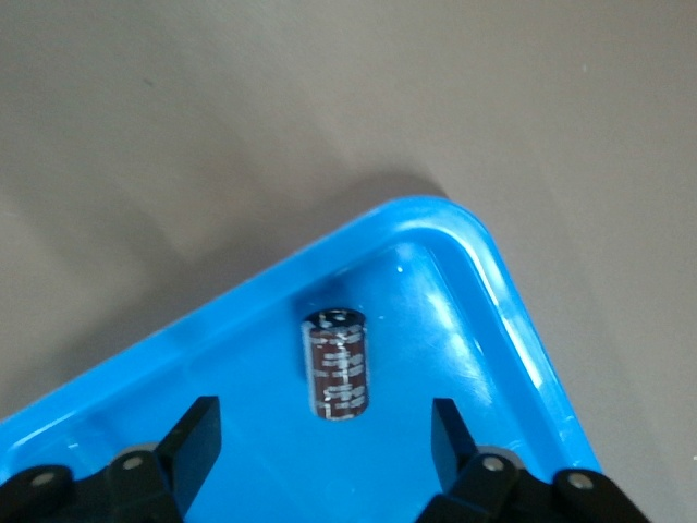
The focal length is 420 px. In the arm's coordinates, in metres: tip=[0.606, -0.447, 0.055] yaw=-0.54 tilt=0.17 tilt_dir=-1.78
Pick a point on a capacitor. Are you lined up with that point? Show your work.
Capacitor: at (337, 364)
Going straight down, the gripper lands at: (325, 387)
Error right in the image ~ 0.005 m
Error up in the image ~ 0.011 m
Image right, in the arm's axes = (cos(yaw), sin(yaw)) = (cos(-0.54), sin(-0.54)) = (0.858, -0.514)
Image up, in the arm's axes = (-sin(yaw), cos(yaw)) = (0.514, 0.858)
Move = error right * image right + error up * image up = 0.005 * (0.858, -0.514) + 0.011 * (0.514, 0.858) = (0.010, 0.007) m
Target = tip + move = (0.606, -0.447) + (0.010, 0.007) = (0.616, -0.440) m
Distance to move = sqrt(0.010**2 + 0.007**2) = 0.012 m
Lined up (within 0.02 m)? 0.012 < 0.02, so yes
